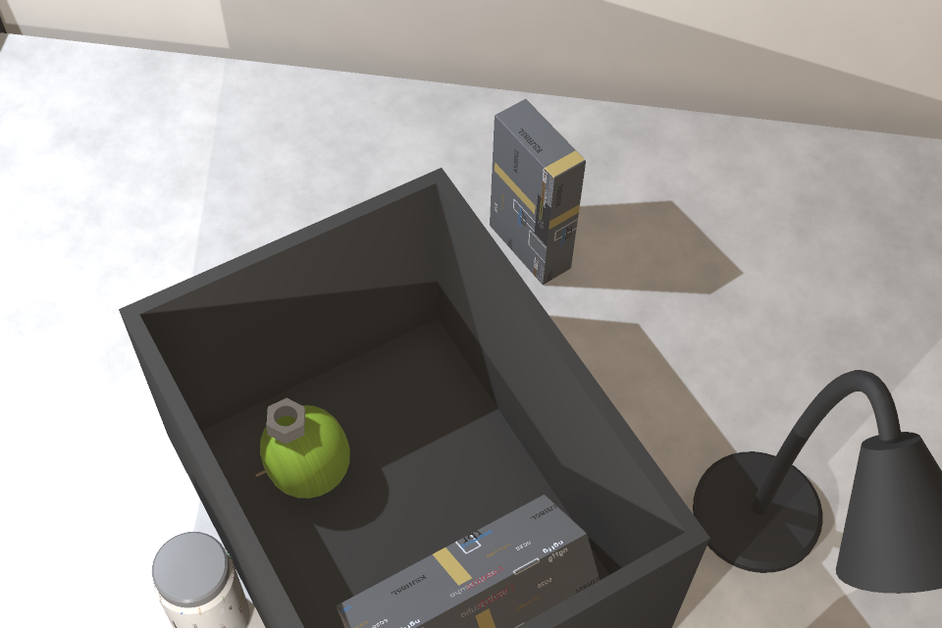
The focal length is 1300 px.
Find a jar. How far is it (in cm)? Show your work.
Pixel: (198, 583)
Opposite edges: (153, 579), (238, 579)
Span in the image = 238 - 153 = 85 px
Actual span ≈ 6.7 cm
Depth = focal length × actual span / span in the image = 1300 × 6.7 / 85 = 102.5 cm
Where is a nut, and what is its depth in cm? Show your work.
Pixel: (282, 411)
Opposite edges: (286, 398), (286, 443)
Span in the image = 443 - 398 = 45 px
Actual span ≈ 3.9 cm
Depth = focal length × actual span / span in the image = 1300 × 3.9 / 45 = 112.7 cm
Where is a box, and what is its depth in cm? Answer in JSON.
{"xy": [535, 190], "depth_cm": 123.7}
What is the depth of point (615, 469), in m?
1.030
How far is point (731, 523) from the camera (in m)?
1.176
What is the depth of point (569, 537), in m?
1.079
